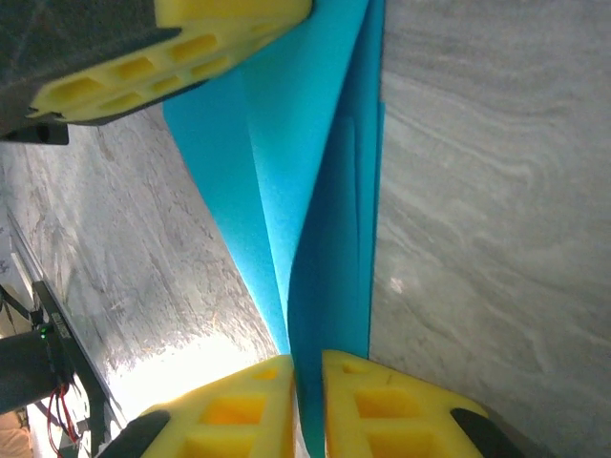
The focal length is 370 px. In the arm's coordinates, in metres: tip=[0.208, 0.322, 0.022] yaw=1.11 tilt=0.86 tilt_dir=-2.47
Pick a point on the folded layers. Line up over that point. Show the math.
Folded layers: at (329, 238)
Spot straight below the gripper: (329, 361)
Offset right in the picture ≈ 0.005 m
Offset up in the picture ≈ 0.034 m
Picture right, in the arm's axes = (cos(yaw), sin(yaw)) = (cos(1.11), sin(1.11)) = (0.445, 0.896)
Picture up, in the arm's axes = (-sin(yaw), cos(yaw)) = (-0.896, 0.445)
Move = offset right × picture right + offset up × picture up = 0.005 × (0.445, 0.896) + 0.034 × (-0.896, 0.445) = (-0.028, 0.020) m
New position = tip + move = (0.208, 0.322) + (-0.028, 0.020) = (0.180, 0.342) m
Length of the move = √((-0.028)² + 0.020²) = 0.034 m
Lined up before moving (within 0.02 m)? 0.034 ≥ 0.02, so no
